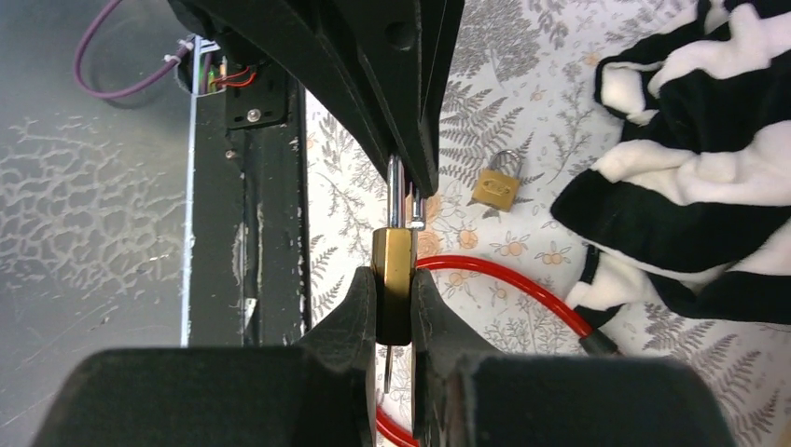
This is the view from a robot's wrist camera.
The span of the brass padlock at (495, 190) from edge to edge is 0.037 m.
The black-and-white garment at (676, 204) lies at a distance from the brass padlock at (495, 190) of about 0.140 m.
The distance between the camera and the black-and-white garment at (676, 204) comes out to 0.291 m.
